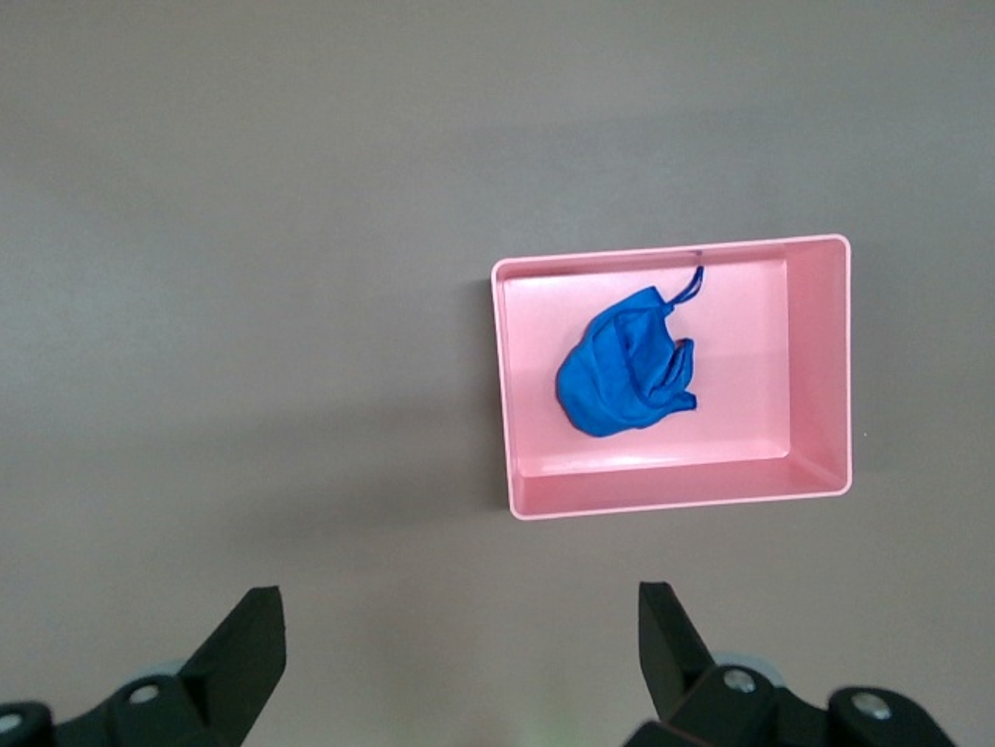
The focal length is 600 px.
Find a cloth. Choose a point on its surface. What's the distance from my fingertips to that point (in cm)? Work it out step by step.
Where the fingertips would meet: at (461, 595), depth ≈ 16.4 cm
Cloth: at (624, 380), depth ≈ 61.4 cm
Forward = object depth − fingertip depth = 61.4 − 16.4 = 45.0 cm
Right of the fingertips ≈ 13.6 cm
Down from the fingertips ≈ -5.5 cm
Distance = √(forward² + right² + down²) = √(45.0² + 13.6² + (-5.5)²) = 47.3 cm
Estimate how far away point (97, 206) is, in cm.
62.1
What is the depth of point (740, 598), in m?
0.674
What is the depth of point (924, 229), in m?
0.619
